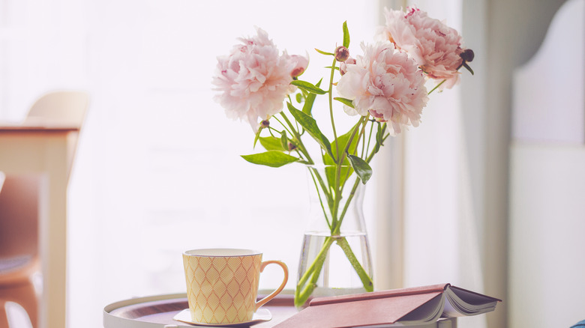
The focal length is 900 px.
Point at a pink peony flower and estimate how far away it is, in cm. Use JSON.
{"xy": [256, 79], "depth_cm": 105.1}
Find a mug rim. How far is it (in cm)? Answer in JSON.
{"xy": [221, 252], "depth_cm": 112.8}
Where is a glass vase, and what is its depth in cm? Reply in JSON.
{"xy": [334, 238], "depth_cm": 110.6}
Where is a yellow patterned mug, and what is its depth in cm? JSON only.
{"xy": [225, 284], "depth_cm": 105.2}
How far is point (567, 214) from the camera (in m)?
1.530
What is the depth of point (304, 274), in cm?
111.4
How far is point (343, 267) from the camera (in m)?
1.106
